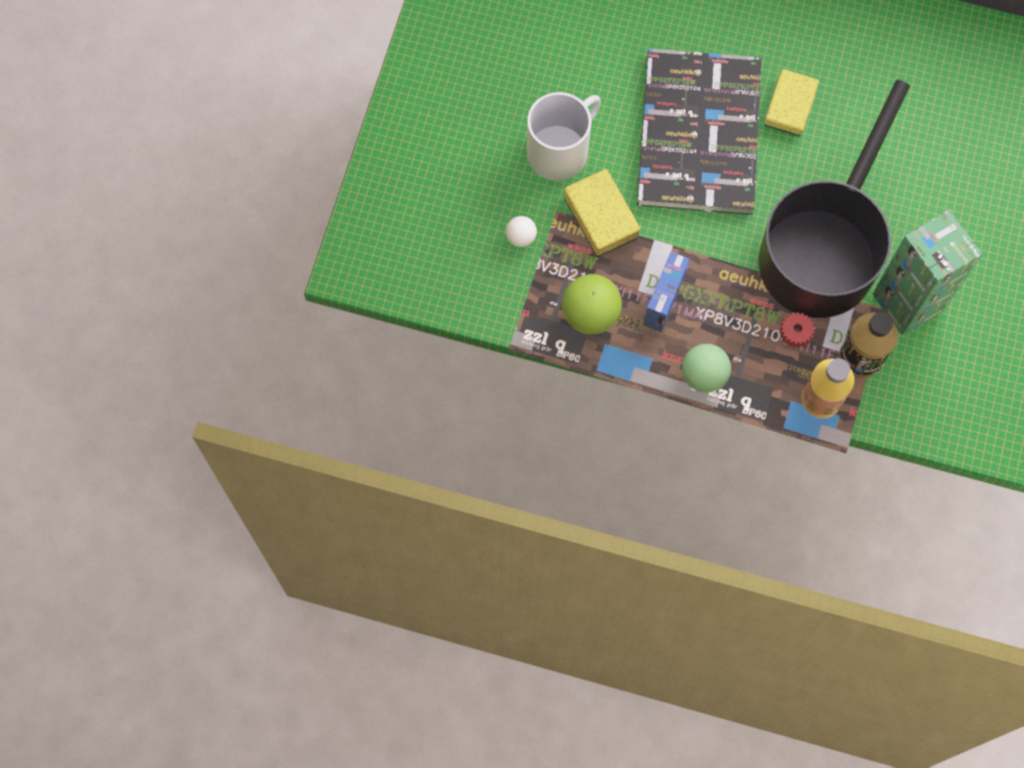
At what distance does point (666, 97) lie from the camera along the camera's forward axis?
2519mm

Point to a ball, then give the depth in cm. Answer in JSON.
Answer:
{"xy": [706, 368], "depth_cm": 234.2}

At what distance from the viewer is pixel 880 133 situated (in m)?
2.402

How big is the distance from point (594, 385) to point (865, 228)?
0.799m

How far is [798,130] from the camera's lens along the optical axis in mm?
2504

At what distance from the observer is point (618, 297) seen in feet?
7.810

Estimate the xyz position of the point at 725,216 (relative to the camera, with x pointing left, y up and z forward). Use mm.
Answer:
(-305, 239, 2483)

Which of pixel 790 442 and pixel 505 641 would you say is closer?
pixel 505 641

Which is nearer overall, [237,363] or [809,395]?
[809,395]

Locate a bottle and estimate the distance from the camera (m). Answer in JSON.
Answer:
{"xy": [869, 344], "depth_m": 2.305}

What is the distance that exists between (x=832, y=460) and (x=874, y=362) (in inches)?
30.47

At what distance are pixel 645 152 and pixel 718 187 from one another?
0.116 meters

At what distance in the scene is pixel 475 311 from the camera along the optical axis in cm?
243.5

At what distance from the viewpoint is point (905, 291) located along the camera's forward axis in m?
2.337

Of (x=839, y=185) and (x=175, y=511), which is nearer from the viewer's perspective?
(x=839, y=185)

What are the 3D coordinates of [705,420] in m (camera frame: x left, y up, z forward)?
(-0.346, -0.065, 3.115)

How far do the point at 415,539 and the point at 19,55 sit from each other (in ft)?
5.163

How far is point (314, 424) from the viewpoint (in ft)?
10.197

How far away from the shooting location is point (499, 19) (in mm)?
2579
